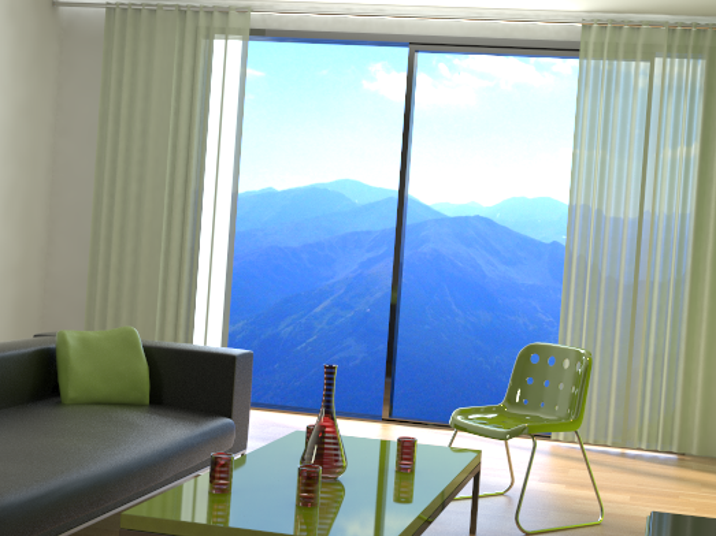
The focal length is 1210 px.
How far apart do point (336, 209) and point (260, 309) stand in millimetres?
1422

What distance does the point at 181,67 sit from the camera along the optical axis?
7984mm

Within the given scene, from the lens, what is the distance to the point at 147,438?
477 centimetres

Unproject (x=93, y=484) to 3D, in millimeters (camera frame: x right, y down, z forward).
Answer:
(-890, 733, 4172)

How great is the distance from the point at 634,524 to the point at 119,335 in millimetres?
2464

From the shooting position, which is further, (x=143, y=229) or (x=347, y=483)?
(x=143, y=229)

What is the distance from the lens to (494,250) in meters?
13.8

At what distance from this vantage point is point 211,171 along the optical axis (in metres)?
7.92

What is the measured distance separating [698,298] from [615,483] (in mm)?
1461

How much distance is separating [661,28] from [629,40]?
0.67 feet

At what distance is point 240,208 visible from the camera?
44.9 feet

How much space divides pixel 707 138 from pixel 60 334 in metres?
3.91

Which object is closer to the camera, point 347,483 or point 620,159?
point 347,483

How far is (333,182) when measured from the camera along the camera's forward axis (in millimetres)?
13908

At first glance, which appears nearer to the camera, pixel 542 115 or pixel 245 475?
pixel 245 475

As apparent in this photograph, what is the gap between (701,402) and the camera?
280 inches

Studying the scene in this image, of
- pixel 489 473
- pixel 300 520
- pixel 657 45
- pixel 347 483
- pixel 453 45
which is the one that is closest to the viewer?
pixel 300 520

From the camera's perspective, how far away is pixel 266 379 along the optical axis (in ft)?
45.5

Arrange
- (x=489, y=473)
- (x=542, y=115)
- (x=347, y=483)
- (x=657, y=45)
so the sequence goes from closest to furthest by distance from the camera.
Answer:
(x=347, y=483) → (x=489, y=473) → (x=657, y=45) → (x=542, y=115)

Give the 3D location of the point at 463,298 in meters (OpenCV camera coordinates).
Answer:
(1.21, 0.35, 13.85)

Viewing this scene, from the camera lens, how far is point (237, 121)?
7.85m

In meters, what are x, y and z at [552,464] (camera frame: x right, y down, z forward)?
(1.08, 1.09, 6.70)

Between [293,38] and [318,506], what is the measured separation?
4.67 m
